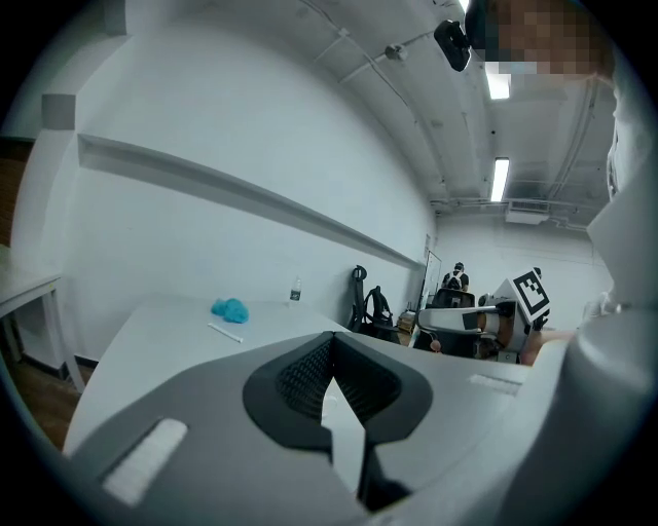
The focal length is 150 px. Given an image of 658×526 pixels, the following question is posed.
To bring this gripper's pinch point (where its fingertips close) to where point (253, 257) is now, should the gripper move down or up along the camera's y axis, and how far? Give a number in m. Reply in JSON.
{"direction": "up", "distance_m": 0.078}

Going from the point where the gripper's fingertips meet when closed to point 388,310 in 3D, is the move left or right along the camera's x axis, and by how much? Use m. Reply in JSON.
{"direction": "right", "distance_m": 0.557}

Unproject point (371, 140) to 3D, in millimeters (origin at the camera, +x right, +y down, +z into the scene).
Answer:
(484, -1441, 1547)

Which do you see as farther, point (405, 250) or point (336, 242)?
point (405, 250)

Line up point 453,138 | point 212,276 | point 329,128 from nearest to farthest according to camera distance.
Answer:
point 212,276, point 329,128, point 453,138

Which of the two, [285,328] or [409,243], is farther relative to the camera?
[409,243]

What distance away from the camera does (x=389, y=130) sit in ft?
5.714

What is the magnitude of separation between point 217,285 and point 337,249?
1104mm

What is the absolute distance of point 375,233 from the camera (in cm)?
176.5

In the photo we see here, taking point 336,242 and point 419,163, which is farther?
point 419,163

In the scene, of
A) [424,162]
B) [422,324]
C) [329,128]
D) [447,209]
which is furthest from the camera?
[447,209]

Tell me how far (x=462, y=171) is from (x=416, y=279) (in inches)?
98.71

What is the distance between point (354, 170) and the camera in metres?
1.409

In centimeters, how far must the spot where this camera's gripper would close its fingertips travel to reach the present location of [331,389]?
40.9

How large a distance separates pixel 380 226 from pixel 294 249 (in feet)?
3.697

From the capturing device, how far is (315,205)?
1164mm

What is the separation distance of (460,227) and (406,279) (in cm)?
226.7

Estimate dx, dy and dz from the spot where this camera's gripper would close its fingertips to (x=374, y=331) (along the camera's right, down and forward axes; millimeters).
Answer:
(410, 623, 1272)

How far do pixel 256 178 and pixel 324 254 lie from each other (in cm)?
86.3

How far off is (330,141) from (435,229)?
380.4 cm

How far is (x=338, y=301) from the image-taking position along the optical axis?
1.680 meters

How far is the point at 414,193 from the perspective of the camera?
2.522 meters

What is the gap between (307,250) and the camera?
52.59 inches

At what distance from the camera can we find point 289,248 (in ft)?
3.992

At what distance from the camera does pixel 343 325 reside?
5.907 ft

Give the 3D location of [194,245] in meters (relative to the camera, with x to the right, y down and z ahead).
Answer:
(-0.835, -0.097, 0.772)

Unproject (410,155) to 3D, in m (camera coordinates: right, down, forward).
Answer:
(1.310, -1.735, 2.104)
